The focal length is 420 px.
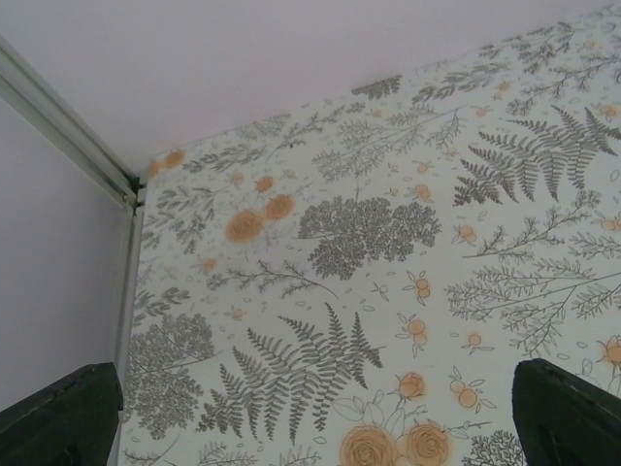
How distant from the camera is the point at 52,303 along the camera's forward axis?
390 millimetres

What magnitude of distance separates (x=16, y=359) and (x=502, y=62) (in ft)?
1.78

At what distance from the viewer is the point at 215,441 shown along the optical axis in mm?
324

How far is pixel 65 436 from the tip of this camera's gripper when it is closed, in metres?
0.05

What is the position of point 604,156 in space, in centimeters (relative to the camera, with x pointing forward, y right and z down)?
(35.8, 25.2, -6.5)

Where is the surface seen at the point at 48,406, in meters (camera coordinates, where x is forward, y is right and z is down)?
(0.071, -0.045, 0.030)

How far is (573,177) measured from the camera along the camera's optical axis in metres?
0.36

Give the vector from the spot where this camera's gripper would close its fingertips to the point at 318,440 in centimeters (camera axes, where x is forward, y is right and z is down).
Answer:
(20.9, 0.5, 11.6)

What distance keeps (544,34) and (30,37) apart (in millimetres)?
526

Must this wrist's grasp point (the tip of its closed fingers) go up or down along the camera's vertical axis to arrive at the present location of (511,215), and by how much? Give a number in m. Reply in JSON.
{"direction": "up", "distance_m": 0.049}

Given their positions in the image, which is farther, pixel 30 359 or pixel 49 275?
pixel 49 275

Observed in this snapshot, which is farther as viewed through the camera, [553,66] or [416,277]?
[553,66]

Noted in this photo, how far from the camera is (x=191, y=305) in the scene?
0.40 metres

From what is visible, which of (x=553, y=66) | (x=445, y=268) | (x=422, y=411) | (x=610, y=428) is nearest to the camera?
(x=610, y=428)

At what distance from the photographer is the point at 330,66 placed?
467 mm

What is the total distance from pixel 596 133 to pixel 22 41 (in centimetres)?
54.0

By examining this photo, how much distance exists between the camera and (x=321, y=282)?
0.37 metres

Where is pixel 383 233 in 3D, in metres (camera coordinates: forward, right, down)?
(0.379, 0.066, 0.000)

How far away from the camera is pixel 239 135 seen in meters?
0.51

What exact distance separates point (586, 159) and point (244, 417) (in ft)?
1.18

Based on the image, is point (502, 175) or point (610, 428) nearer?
point (610, 428)

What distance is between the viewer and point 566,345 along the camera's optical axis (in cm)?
29.2

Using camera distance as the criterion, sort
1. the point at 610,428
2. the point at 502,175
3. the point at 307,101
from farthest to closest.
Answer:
the point at 307,101, the point at 502,175, the point at 610,428

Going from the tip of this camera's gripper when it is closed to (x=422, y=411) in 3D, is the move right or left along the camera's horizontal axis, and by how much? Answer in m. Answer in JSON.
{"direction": "right", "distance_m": 0.078}

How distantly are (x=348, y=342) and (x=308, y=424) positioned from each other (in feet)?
0.23

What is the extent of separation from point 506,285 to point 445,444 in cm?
12.5

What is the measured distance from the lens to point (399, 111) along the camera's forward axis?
45.4 cm
